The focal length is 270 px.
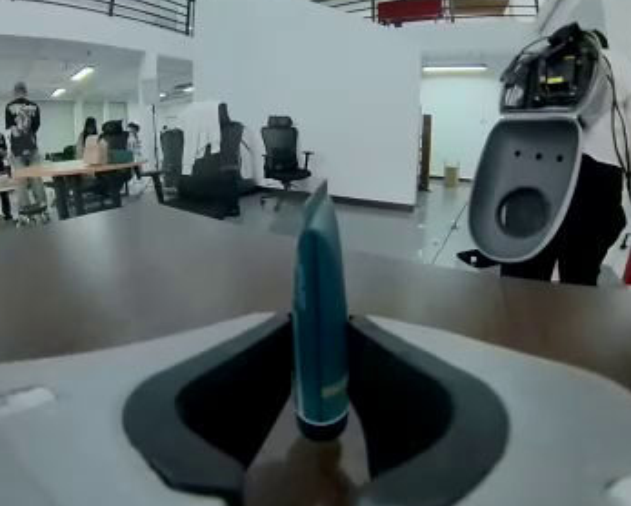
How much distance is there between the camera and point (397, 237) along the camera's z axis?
245.0cm

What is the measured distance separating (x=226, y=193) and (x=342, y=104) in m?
2.069

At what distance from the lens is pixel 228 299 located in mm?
249

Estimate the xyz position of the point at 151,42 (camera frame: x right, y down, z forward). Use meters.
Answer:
(-2.758, -3.239, 3.227)

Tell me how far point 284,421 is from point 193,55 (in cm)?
545.7

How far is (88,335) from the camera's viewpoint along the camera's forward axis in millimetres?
183

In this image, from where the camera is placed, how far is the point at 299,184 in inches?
145.34

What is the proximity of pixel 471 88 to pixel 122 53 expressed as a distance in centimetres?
627.3

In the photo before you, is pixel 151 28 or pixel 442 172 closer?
pixel 151 28

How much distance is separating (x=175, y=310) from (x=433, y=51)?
199.11 inches

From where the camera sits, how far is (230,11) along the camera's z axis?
124.21 inches

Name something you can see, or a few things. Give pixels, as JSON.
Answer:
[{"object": "teal bottle", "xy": [320, 257]}]

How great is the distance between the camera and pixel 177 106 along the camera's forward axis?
246.44 inches

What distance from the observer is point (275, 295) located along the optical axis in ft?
0.842

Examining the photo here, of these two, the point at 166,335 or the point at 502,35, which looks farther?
the point at 502,35

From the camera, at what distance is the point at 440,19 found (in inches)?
128.66

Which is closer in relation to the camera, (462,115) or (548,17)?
(548,17)

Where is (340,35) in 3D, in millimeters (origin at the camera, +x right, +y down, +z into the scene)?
(310, -2657, 2689)
